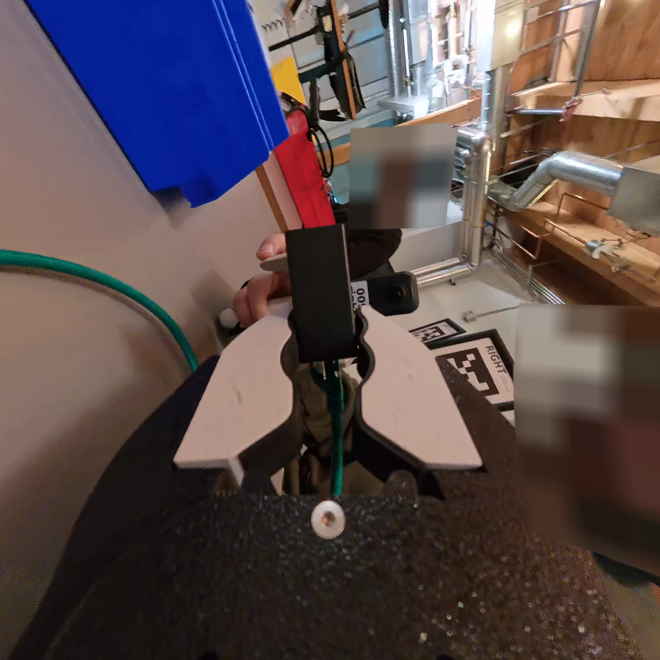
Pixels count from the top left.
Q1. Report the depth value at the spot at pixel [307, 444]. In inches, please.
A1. ~17.6 in

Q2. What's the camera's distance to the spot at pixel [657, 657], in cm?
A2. ~24.9 cm

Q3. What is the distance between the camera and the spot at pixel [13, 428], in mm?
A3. ~105 mm

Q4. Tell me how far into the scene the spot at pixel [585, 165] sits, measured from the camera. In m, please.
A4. ~2.110 m

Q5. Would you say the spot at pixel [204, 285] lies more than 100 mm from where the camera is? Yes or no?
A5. yes

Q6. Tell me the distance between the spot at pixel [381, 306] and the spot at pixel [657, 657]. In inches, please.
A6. ~15.8 in

